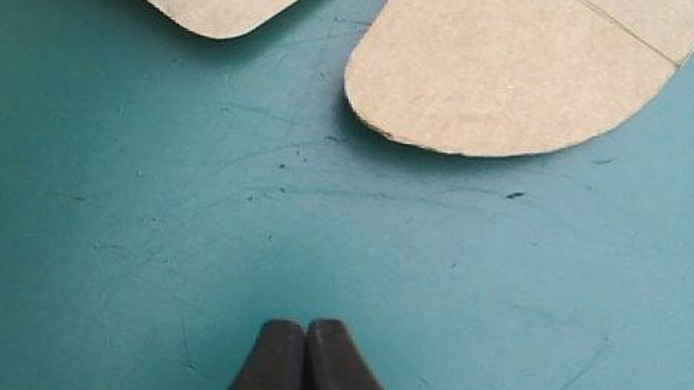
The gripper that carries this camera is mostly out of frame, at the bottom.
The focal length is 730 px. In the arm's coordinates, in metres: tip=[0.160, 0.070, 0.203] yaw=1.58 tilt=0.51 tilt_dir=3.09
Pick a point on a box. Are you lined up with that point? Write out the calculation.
Box: at (519, 52)
Where the gripper would land: (283, 330)
Gap right in the picture ≈ 0.079 m
Gap up in the picture ≈ 0.097 m
Picture right, in the arm's axes = (cos(yaw), sin(yaw)) = (cos(1.58), sin(1.58)) = (-0.009, 1.000)
Picture up, in the arm's axes = (-sin(yaw), cos(yaw)) = (-1.000, -0.009)
Move = gap right × picture right + gap up × picture up = 0.079 × (-0.009, 1.000) + 0.097 × (-1.000, -0.009) = (-0.098, 0.078) m
New position = tip + move = (0.160, 0.070) + (-0.098, 0.078) = (0.062, 0.148) m
Length of the move = √((-0.098)² + 0.078²) = 0.125 m
Lined up (within 0.02 m)? 0.125 ≥ 0.02, so no
